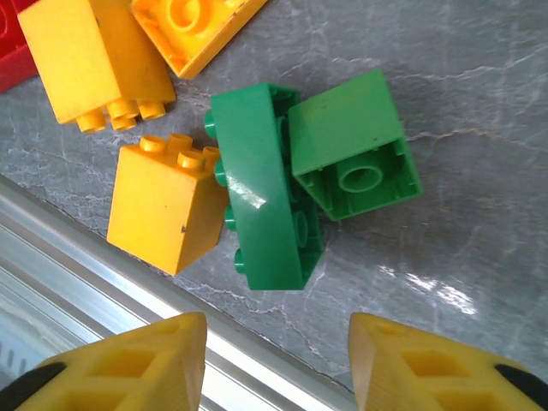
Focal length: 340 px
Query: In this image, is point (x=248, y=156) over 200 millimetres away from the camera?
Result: no
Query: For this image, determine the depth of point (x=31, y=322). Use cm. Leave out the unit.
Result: 20.2
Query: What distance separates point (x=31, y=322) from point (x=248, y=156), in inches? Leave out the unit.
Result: 7.7
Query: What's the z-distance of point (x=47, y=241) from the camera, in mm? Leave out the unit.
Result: 181
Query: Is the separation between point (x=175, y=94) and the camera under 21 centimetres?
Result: yes
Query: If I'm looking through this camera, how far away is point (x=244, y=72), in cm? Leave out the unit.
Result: 12.6
